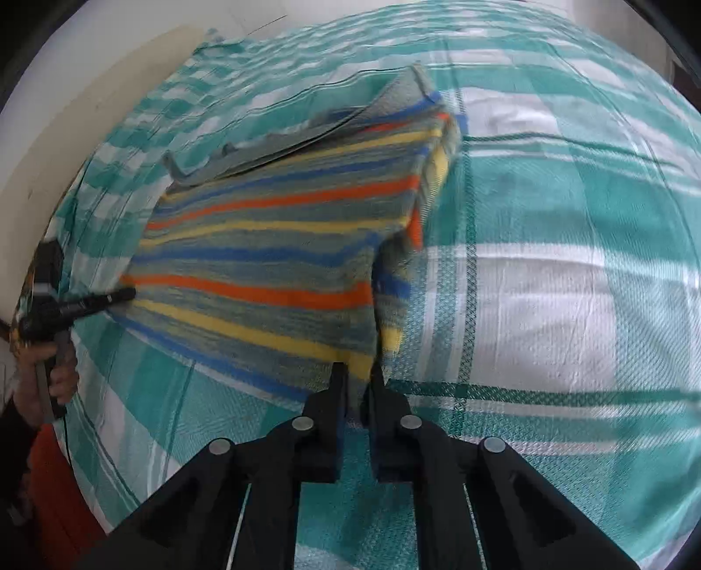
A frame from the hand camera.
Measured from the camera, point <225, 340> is 16.7cm away.
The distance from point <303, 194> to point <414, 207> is 8.9cm.
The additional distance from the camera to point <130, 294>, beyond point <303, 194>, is 6.3cm.
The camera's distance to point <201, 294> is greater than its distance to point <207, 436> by 5.6cm.
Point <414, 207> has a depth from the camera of 14.6cm.
